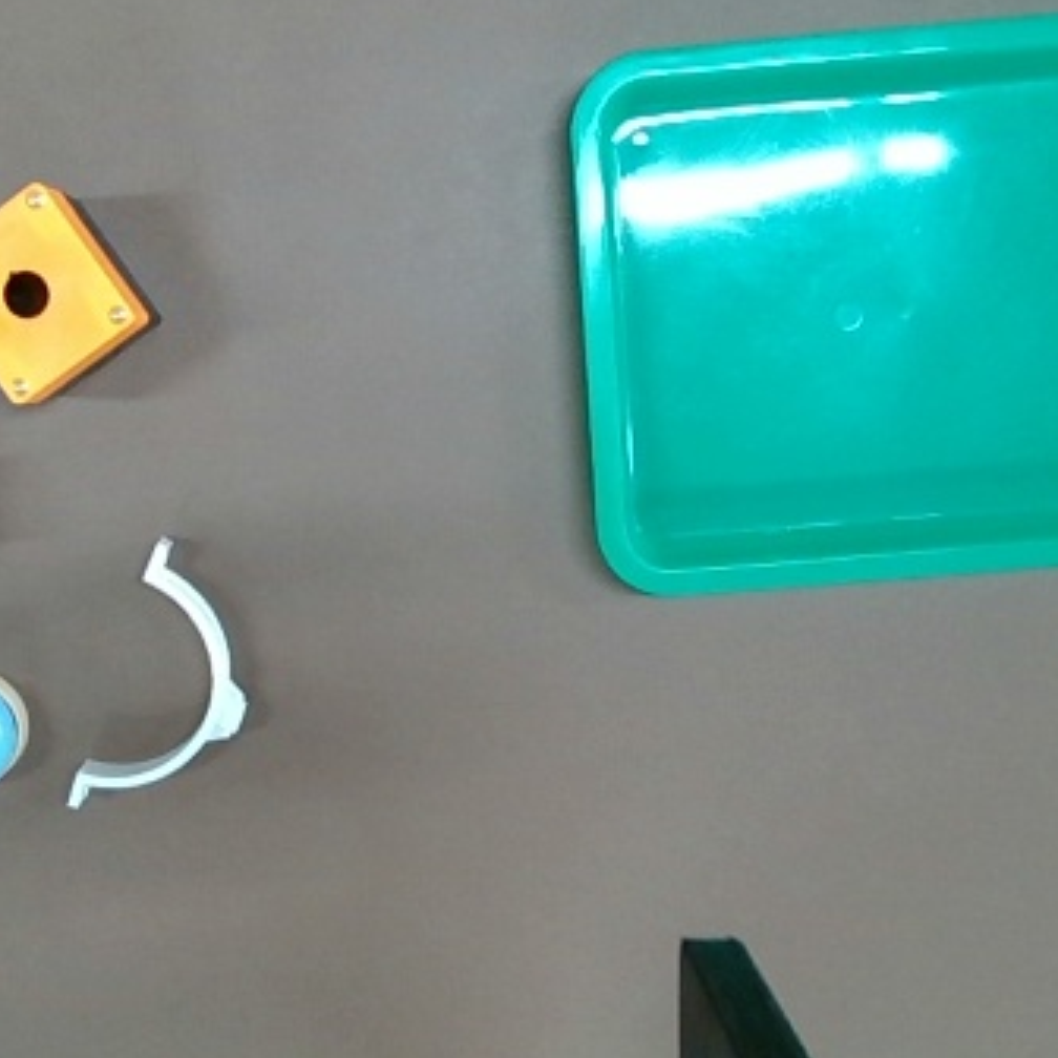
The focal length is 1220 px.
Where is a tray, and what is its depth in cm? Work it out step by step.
Pixel: (930, 288)
Edge pixels: (914, 28), (958, 571)
Size in the image = √((958 - 914)² + (571 - 28)²) = 545 px
Actual size ≈ 26.4 cm
Distance = focal length × actual size / size in the image = 1220 × 26.4 / 545 = 59.1 cm
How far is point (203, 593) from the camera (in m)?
0.649
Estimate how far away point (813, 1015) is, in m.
0.675
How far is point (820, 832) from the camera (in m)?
0.659
